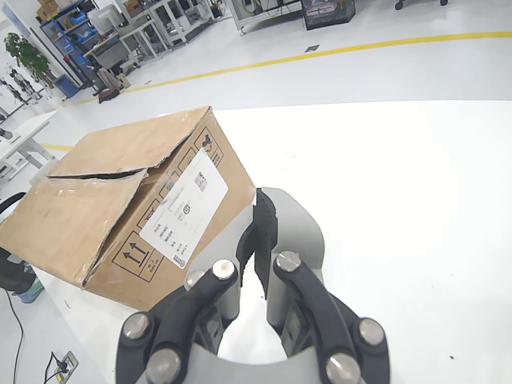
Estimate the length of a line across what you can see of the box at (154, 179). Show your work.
Actual span ≈ 23.4 cm
Edges: (67, 281), (212, 112)
Apparent span = √((212 − 67)² + (281 − 112)²) = 223 px
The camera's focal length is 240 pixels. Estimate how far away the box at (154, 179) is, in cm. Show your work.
Distance from the camera = focal length × actual span ÷ apparent span = 240 × 23.4 ÷ 223 = 25.2 cm
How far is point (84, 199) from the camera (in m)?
0.266
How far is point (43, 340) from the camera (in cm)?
120.0
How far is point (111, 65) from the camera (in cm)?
447.4
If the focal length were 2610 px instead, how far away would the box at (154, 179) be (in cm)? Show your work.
Distance from the camera = focal length × actual span ÷ apparent span = 2610 × 23.4 ÷ 223 = 273.9 cm
